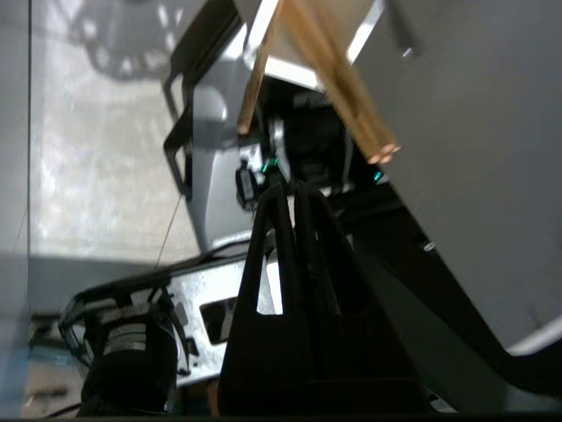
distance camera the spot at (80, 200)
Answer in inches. Depth: 40.6 in.
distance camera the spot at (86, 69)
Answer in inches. Depth: 30.9 in.
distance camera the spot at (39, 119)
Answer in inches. Depth: 33.0 in.
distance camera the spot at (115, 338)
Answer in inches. Depth: 15.3 in.
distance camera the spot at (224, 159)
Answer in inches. Depth: 28.8 in.
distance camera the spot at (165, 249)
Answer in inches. Depth: 48.9 in.
